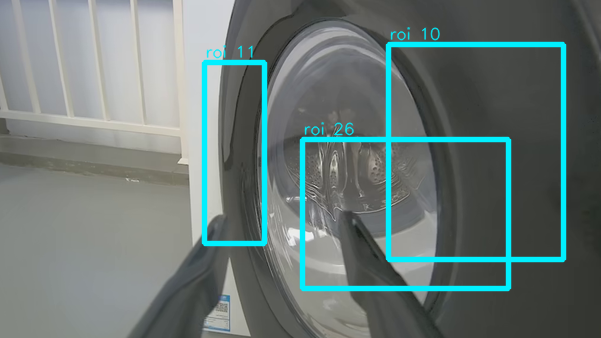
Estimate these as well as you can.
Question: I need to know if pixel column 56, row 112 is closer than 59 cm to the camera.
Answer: No

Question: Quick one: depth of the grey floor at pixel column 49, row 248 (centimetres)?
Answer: Approx. 81.2 cm

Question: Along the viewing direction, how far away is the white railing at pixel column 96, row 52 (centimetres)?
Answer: Approx. 109.5 cm

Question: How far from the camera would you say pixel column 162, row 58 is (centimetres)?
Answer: Approx. 111.7 cm

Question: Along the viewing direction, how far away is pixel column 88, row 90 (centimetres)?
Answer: Approx. 118.2 cm

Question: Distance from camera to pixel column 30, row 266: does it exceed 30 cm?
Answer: Yes

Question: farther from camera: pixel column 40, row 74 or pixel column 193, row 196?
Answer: Pixel column 40, row 74

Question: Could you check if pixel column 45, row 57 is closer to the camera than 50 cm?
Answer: No

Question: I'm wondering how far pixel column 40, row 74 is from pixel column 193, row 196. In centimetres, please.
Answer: Approx. 118.4 cm

